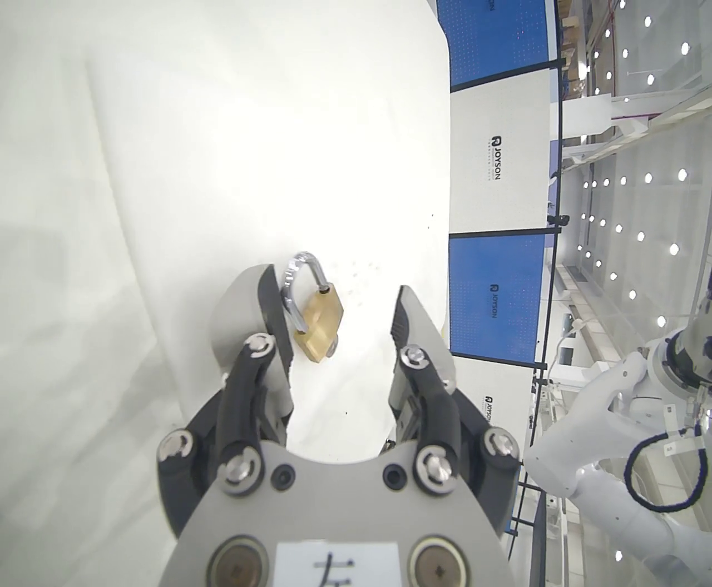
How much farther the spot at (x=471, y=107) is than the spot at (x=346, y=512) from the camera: 244.4cm.
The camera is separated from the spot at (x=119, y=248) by 9.1cm.
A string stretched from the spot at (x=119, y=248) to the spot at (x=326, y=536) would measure 11.0cm.
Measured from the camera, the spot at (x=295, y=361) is 17.8cm away.
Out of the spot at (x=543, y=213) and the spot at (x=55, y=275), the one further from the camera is the spot at (x=543, y=213).
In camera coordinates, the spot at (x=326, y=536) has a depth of 6.2cm.
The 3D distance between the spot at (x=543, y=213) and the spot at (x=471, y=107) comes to 124.9cm.
